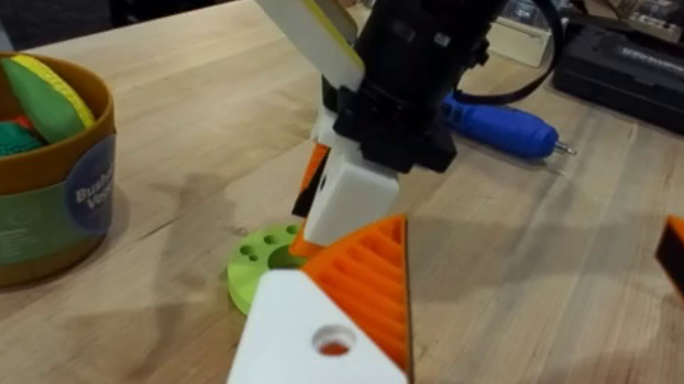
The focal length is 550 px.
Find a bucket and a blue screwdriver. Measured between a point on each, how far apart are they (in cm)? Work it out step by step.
Bucket: at (17, 207), depth ≈ 30.2 cm
Blue screwdriver: at (502, 128), depth ≈ 60.0 cm
Difference across the image ≈ 32.9 cm
Depth difference = 60.0 − 30.2 = 29.8 cm
Distance = √(difference across the image² + depth difference²) = √(32.9² + 29.8²) = 44.4 cm
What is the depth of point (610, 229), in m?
0.53
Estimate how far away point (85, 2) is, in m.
2.67
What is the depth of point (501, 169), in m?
0.58
